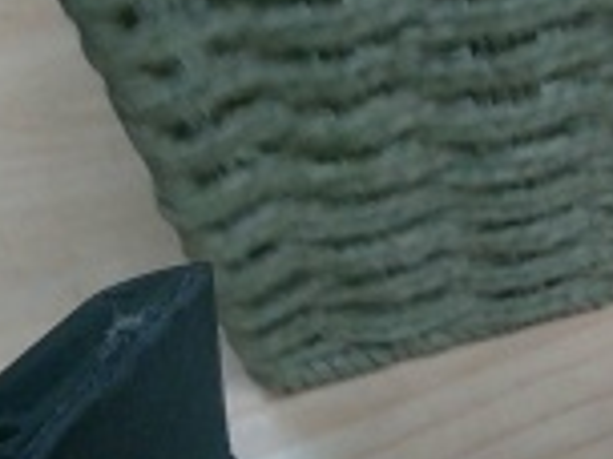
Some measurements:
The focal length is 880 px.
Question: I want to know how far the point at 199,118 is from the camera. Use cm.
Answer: 13.7 cm

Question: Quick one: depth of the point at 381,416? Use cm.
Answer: 18.3 cm

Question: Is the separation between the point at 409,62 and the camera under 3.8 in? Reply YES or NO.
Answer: NO

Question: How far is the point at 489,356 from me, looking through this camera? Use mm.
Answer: 187 mm

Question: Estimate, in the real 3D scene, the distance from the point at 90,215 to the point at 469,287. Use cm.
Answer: 10.4 cm

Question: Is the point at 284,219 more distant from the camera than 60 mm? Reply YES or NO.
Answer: YES

